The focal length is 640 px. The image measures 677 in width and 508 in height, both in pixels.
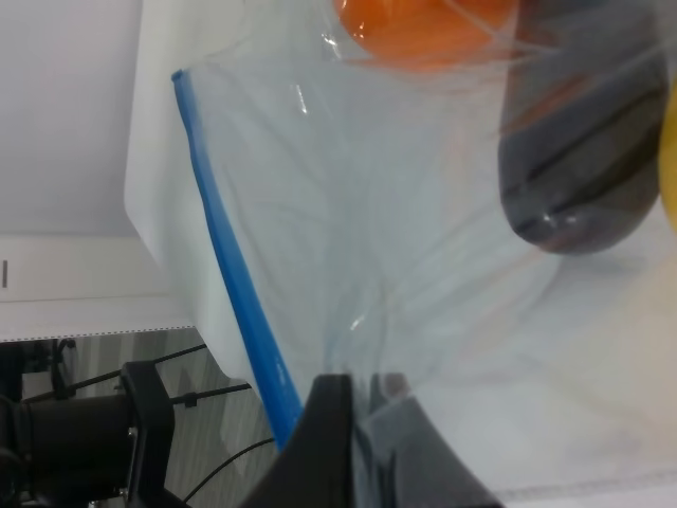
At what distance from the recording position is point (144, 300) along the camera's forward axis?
5.462ft

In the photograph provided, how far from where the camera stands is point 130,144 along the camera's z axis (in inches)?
34.50

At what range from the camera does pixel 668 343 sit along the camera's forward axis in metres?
0.23

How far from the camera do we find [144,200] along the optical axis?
819 millimetres

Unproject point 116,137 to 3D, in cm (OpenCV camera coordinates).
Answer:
(-31.8, -17.5, 93.2)

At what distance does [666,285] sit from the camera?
23.1 centimetres

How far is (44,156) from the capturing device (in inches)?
36.18

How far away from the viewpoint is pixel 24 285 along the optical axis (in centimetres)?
151.9

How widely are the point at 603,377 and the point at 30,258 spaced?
4.862ft

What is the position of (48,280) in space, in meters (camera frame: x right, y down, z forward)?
(-0.687, 0.055, 1.535)

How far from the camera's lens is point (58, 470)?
0.58 meters

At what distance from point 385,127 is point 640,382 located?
0.20m

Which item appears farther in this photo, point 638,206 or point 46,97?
point 46,97

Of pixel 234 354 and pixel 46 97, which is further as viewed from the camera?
pixel 46 97

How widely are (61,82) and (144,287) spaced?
0.85 metres

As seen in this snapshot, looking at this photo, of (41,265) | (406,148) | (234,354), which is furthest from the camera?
(41,265)

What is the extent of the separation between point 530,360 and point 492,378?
0.83 inches

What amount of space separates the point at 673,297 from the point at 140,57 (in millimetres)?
763

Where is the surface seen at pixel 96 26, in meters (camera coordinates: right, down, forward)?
(-0.313, -0.301, 0.841)

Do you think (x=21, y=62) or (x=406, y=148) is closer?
(x=406, y=148)

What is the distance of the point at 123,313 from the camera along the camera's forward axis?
1661mm

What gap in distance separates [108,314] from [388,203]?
1.44 m

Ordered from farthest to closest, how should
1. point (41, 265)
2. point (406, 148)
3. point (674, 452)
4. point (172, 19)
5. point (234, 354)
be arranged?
point (41, 265) → point (172, 19) → point (234, 354) → point (406, 148) → point (674, 452)
